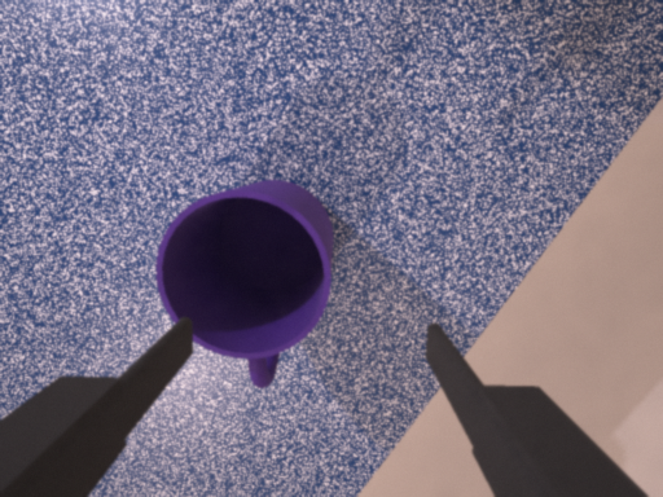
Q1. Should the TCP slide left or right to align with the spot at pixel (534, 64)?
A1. Right

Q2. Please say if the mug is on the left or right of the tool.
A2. Left

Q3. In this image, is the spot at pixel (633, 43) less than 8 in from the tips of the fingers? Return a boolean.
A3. False

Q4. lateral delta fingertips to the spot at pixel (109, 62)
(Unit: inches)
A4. Left: 5.4 in

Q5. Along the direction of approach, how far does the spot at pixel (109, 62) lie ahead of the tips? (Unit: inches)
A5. 5.4 in

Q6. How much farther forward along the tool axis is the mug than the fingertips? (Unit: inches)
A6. 5.4 in

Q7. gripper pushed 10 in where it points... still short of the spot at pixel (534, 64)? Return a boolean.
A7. False

